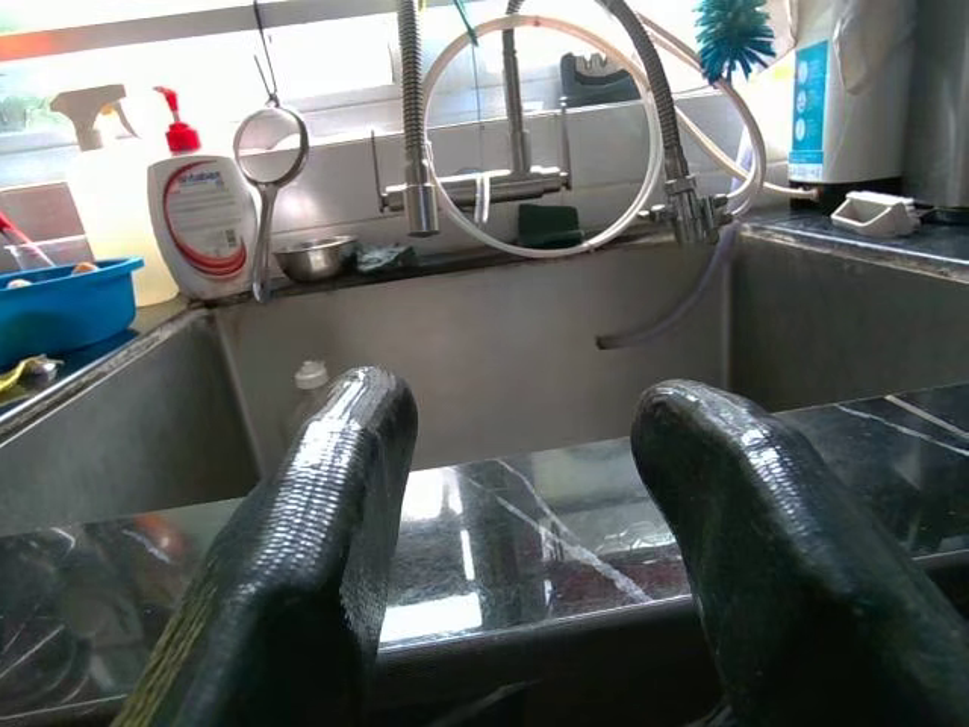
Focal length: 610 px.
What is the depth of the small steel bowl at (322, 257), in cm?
58.5
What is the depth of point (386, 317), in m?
0.597
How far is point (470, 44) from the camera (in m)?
0.565
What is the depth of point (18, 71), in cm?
57.8
